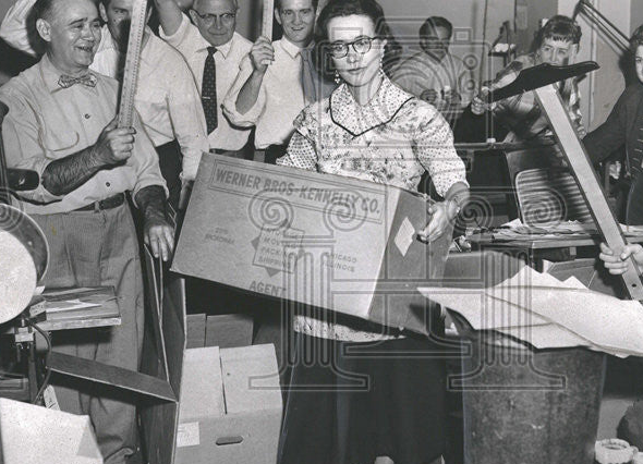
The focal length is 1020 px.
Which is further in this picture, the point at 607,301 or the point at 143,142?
the point at 143,142

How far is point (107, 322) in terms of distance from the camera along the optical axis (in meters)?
3.15

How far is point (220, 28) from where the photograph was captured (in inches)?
187

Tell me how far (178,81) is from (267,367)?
1.30 m

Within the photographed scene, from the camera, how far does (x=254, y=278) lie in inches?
119

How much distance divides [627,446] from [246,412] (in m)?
1.31

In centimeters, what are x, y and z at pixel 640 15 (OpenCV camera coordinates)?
(177, -120, 554)

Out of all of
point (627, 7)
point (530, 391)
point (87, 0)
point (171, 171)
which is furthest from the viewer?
point (627, 7)

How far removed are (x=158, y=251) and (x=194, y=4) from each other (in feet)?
6.34

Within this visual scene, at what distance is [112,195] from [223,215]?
775 mm

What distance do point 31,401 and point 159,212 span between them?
72 cm

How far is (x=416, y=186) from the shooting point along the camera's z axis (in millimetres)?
3263

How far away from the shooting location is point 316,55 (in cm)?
409

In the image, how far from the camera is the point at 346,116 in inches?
124

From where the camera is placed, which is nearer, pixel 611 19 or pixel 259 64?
pixel 259 64

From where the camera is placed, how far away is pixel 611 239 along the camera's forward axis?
2.98 metres

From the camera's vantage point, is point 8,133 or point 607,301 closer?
point 607,301

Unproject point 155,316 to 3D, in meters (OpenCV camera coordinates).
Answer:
(-0.59, 0.30, 3.70)

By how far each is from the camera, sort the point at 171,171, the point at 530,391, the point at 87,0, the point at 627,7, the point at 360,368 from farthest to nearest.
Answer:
the point at 627,7 > the point at 171,171 > the point at 87,0 > the point at 360,368 > the point at 530,391

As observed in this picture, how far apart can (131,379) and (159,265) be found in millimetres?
453

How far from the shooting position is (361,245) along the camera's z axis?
287 cm

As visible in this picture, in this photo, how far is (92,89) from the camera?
374 centimetres

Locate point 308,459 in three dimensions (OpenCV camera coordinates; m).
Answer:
(-0.04, 0.70, 3.15)
